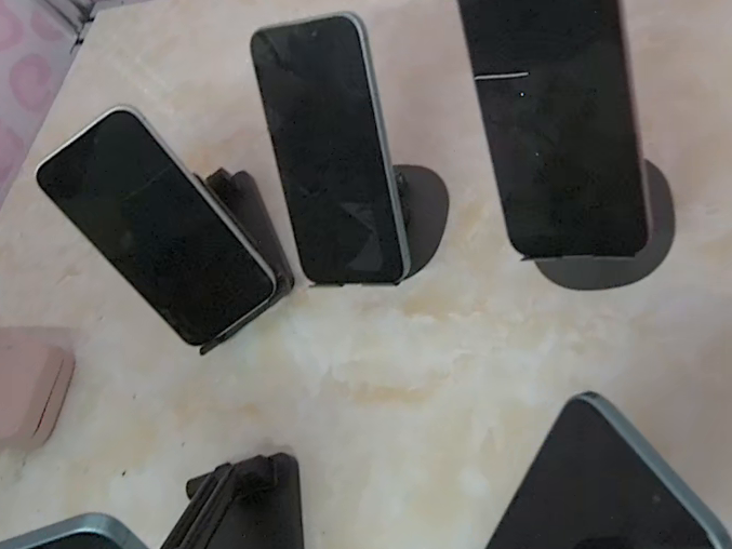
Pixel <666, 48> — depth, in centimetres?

43.5

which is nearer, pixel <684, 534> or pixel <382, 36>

pixel <684, 534>

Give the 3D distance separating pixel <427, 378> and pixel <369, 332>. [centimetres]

5.1

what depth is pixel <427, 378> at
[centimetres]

42.4

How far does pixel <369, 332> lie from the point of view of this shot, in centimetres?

45.5

